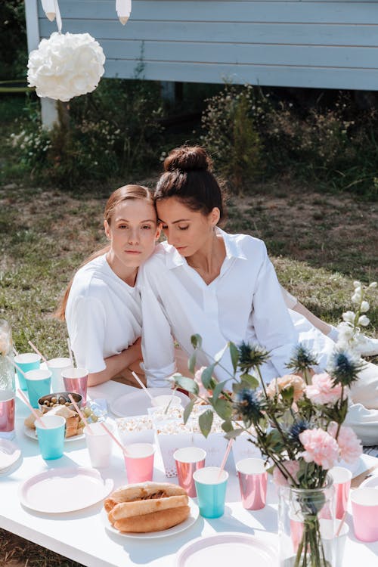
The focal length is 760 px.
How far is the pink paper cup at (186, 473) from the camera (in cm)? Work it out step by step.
Opposite edges: (195, 447), (189, 497)
Actual span: about 14.8 cm
Span in the image = sqrt((195 - 189)^2 + (497 - 447)^2) = 50 px
Distance = focal length * actual span / span in the image = 760 * 14.8 / 50 = 225.0 cm
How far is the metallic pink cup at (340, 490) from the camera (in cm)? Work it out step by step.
Opposite edges: (334, 466), (341, 519)
Actual span: about 14.4 cm
Span in the image = sqrt((341 - 334)^2 + (519 - 466)^2) = 53 px
Distance = focal length * actual span / span in the image = 760 * 14.4 / 53 = 206.5 cm
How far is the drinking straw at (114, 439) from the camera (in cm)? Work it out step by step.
Opposite edges: (100, 421), (126, 455)
Actual span: about 12.9 cm
Span in the image = sqrt((126 - 100)^2 + (455 - 421)^2) = 43 px
Distance = focal length * actual span / span in the image = 760 * 12.9 / 43 = 228.0 cm
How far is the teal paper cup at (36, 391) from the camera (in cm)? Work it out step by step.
Opposite edges: (38, 369), (37, 408)
Actual span: about 14.7 cm
Span in the image = sqrt((38 - 37)^2 + (408 - 369)^2) = 39 px
Distance = focal length * actual span / span in the image = 760 * 14.7 / 39 = 286.5 cm
